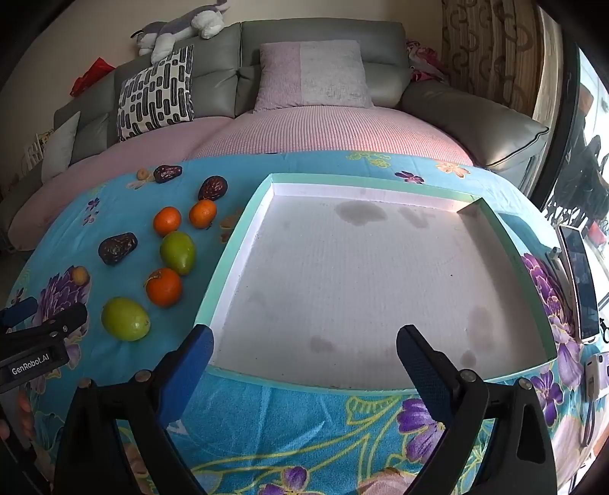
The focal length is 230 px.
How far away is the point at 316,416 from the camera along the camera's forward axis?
0.415ft

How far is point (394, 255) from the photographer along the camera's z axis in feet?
0.702

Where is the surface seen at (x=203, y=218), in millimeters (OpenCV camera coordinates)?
(-114, -49, 247)

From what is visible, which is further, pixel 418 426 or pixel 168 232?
pixel 168 232

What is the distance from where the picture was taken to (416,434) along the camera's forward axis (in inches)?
4.31

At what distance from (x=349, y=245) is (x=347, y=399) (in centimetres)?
14.3

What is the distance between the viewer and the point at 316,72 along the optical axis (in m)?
0.593

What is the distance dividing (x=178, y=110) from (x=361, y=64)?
716mm

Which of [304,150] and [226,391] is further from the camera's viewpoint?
[304,150]

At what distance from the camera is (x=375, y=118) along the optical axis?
0.516m

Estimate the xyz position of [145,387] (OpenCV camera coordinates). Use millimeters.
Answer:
(-52, 41, 56)

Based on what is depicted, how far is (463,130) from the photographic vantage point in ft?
1.521

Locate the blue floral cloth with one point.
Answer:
(304, 430)

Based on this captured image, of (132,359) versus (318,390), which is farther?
(132,359)

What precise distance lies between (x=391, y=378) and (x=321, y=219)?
0.175 metres

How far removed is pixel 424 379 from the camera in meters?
0.075

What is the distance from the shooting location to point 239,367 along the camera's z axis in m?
0.150

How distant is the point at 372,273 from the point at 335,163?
0.227 meters

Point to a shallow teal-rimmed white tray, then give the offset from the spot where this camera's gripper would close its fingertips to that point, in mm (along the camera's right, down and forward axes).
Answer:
(243, 243), offset (-56, -53, 81)
